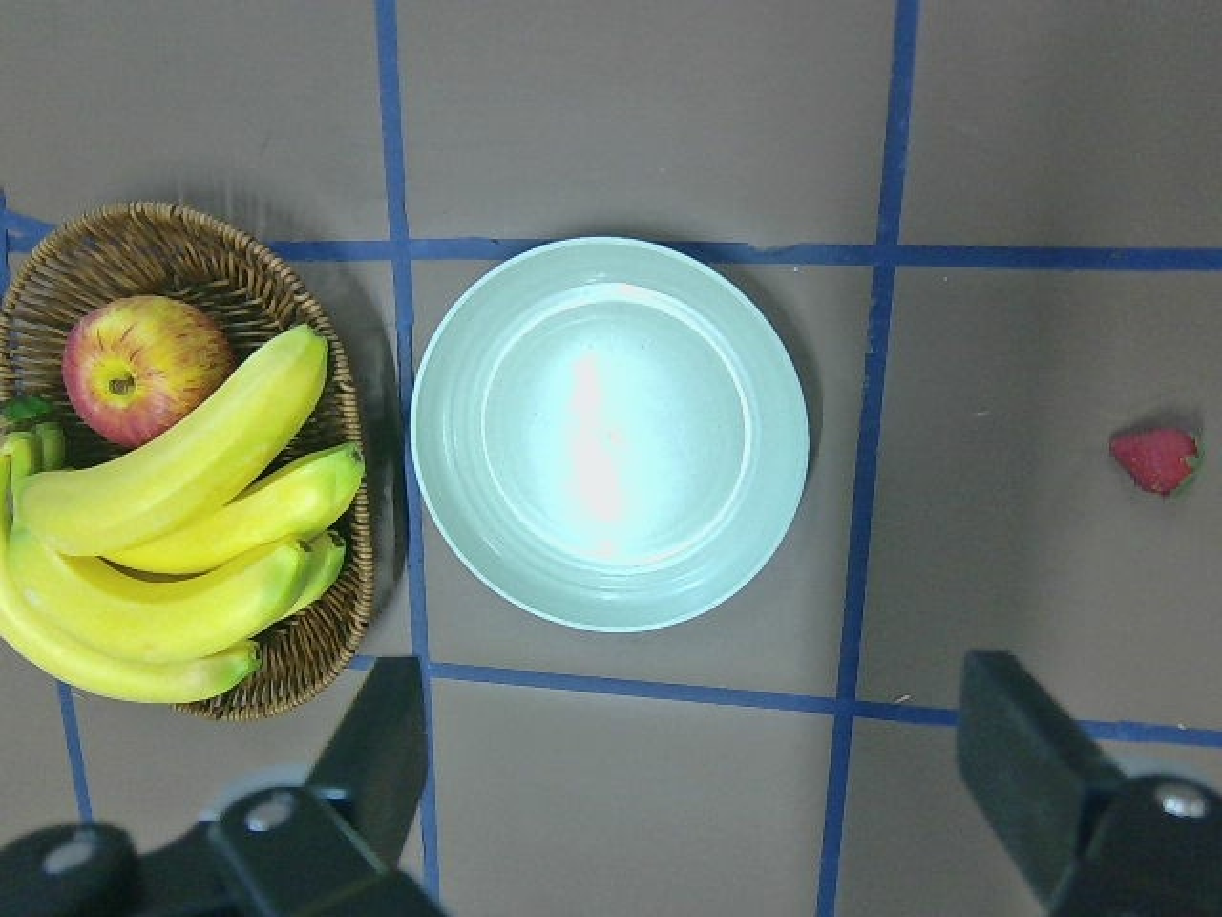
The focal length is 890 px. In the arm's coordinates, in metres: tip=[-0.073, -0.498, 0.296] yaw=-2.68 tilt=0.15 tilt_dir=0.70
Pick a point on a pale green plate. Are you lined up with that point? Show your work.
Pale green plate: pixel (611, 434)
Where the gripper would land: (747, 396)
Error right in the picture ≈ -0.068 m
Error up in the picture ≈ -0.022 m
Picture right, in the arm's axes = (cos(yaw), sin(yaw)) = (cos(-2.68), sin(-2.68)) = (-0.895, -0.445)
Picture up, in the arm's axes = (-sin(yaw), cos(yaw)) = (0.445, -0.895)
Move = error right · picture right + error up · picture up = -0.068 · (-0.895, -0.445) + (-0.022) · (0.445, -0.895) = (0.051, 0.050) m
Target = tip + move = (-0.073, -0.498) + (0.051, 0.050) = (-0.022, -0.448) m
Length of the move = √(0.051² + 0.050²) = 0.071 m
Lined up (within 0.02 m)? 0.071 ≥ 0.02, so no
